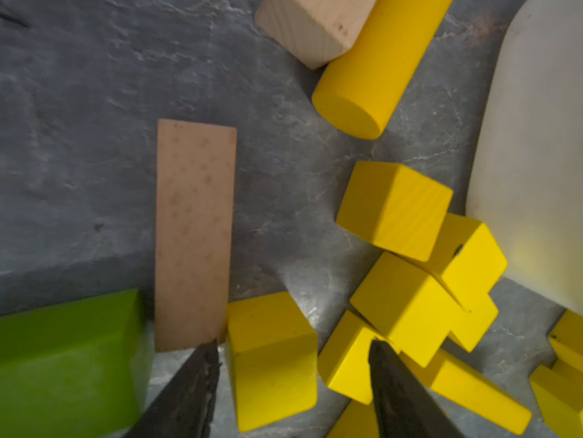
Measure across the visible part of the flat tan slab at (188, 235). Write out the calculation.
Real span ≈ 2.5 cm
Edge pixels: (155, 235), (232, 236)
Apparent span = √((232 − 155)² + (236 − 235)²) = 77 px
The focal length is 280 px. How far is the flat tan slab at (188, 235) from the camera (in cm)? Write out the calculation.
Depth = focal length × real span / apparent span = 280 × 2.5 / 77 = 9.1 cm
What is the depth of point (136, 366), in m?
0.09
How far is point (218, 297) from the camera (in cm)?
10.0
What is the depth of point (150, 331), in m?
0.11
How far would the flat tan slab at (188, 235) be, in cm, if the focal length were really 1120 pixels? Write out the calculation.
Depth = focal length × real span / apparent span = 1120 × 2.5 / 77 = 36.4 cm
